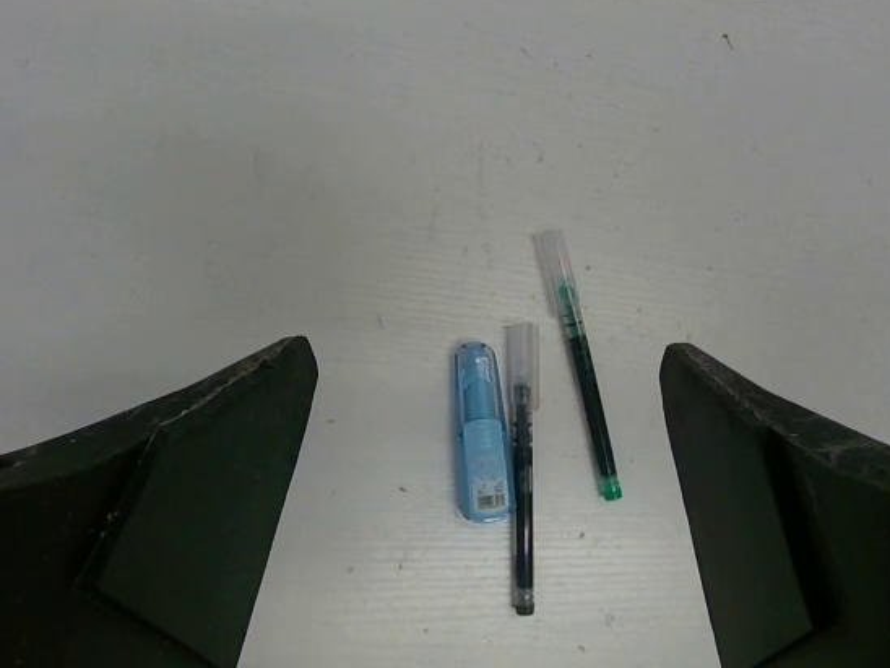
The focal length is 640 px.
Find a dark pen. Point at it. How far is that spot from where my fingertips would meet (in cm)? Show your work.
Where the fingertips would meet: at (484, 356), depth ≈ 14.9 cm
Dark pen: at (522, 335), depth ≈ 32.4 cm
Ahead = object depth - fingertip depth = 32.4 - 14.9 = 17.5 cm
Right of the fingertips ≈ 1.3 cm
Down from the fingertips ≈ 0.9 cm
Straight-line distance = √(ahead² + right² + down²) = √(17.5² + 1.3² + 0.9²) = 17.6 cm
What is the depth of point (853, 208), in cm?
38.1
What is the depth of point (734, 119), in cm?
36.9
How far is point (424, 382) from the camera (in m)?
0.31
